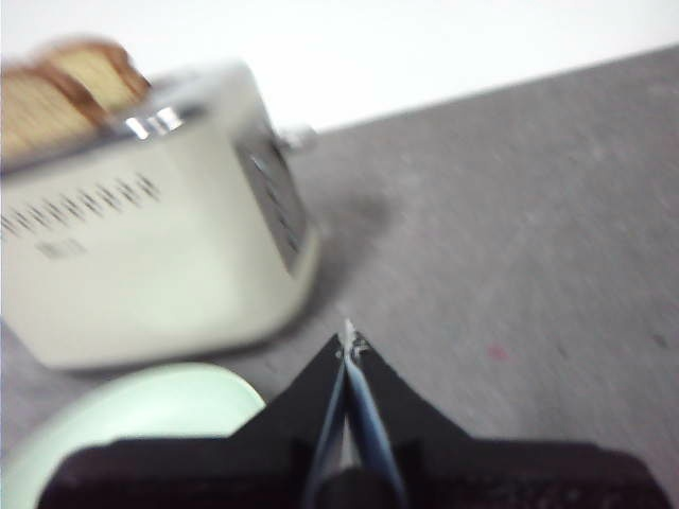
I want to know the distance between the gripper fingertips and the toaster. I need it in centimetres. It's 22.3 centimeters.
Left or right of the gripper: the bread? left
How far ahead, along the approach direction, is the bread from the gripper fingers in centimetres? Approx. 26.3 centimeters.
